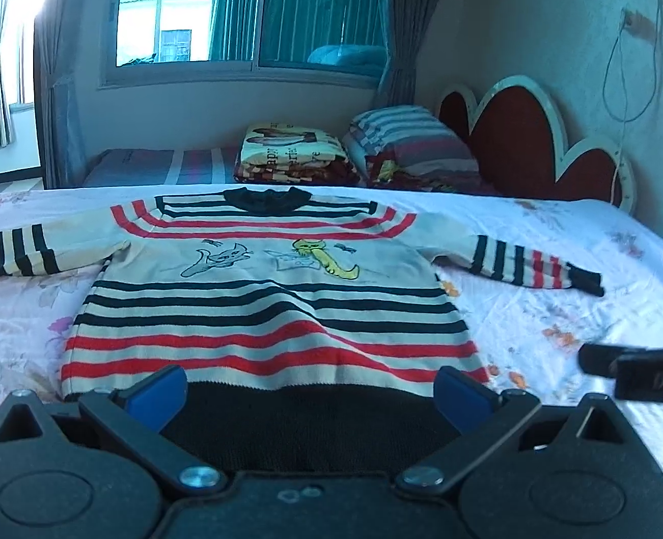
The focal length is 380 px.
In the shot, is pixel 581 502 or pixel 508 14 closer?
pixel 581 502

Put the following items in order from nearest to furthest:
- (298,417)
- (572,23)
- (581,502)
(581,502) → (298,417) → (572,23)

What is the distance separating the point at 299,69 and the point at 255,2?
484mm

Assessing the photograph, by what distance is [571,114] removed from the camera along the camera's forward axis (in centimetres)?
127.0

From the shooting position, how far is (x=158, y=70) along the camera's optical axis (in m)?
1.618

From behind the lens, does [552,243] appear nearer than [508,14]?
Yes

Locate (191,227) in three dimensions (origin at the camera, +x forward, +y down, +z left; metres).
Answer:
(0.530, -0.063, 0.207)

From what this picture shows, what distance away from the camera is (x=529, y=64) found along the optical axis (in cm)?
144.3

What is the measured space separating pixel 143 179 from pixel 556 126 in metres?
1.762

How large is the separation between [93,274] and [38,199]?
354mm

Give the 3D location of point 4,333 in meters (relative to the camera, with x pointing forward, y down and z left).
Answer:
(0.279, 0.066, 0.341)

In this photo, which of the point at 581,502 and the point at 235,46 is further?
the point at 235,46

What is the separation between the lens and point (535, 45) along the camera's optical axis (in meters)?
1.378

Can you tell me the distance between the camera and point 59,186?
1.550m

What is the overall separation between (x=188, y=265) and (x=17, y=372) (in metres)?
0.247

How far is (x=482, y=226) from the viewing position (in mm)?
686

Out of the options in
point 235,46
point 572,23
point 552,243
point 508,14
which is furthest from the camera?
point 235,46

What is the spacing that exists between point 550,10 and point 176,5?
1957 millimetres

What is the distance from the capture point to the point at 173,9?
5.338 ft

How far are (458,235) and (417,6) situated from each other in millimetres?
1822

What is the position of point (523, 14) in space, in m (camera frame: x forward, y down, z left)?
(1.383, -1.276, -0.981)

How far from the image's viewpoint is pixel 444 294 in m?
0.454

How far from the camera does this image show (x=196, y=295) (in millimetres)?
390
